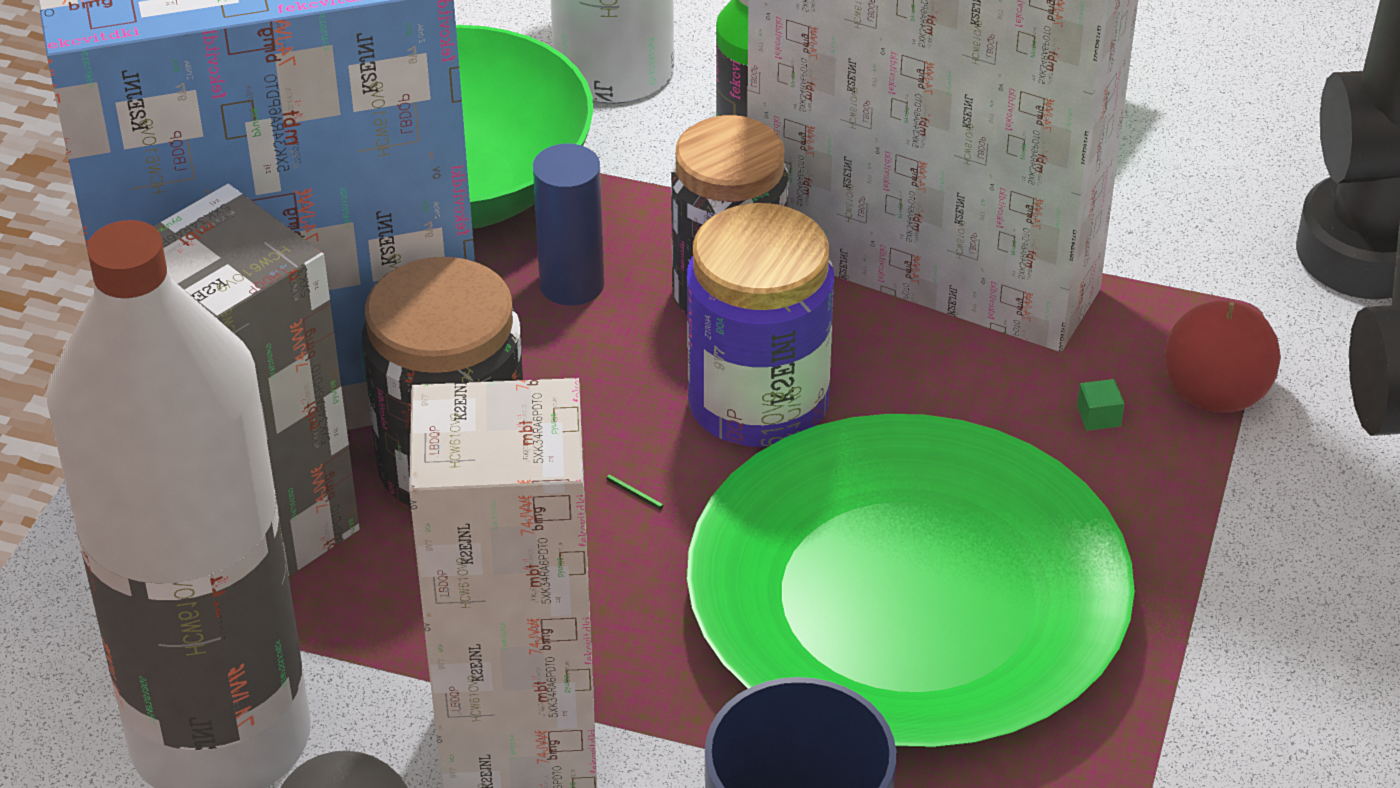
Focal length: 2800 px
the surface at [282, 673] depth value: 1.3 m.
true distance the cube near [1100, 404] to the cylinder near [569, 223]: 0.3 m.
the jar near [759, 324] z distance from camera: 1.4 m.
true distance the surface at [282, 673] to the jar near [759, 324]: 0.3 m.
